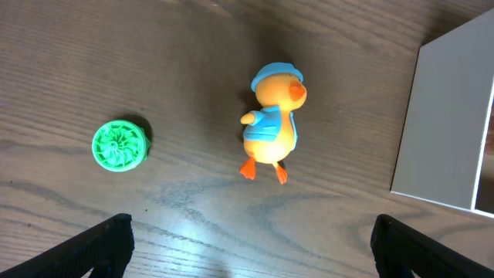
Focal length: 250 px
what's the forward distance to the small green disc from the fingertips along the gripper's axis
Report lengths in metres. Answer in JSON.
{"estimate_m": 0.152}
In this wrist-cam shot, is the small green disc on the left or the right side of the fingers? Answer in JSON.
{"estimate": "left"}
